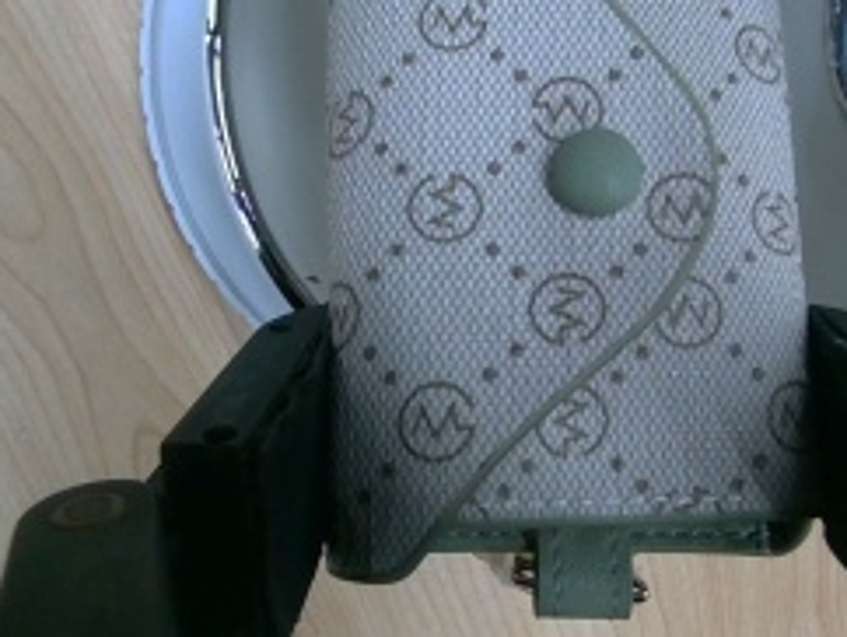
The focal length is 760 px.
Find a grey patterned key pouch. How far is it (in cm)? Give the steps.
Pixel: (572, 295)
Edge pixels: (334, 252), (796, 252)
Size in pixels = 796 − 334 = 462 px
Real size ≈ 5.3 cm
Distance = focal length × real size ÷ size in pixels = 760 × 5.3 ÷ 462 = 8.7 cm
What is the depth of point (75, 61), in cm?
17.1
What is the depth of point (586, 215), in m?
0.085
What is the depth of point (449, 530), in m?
0.081
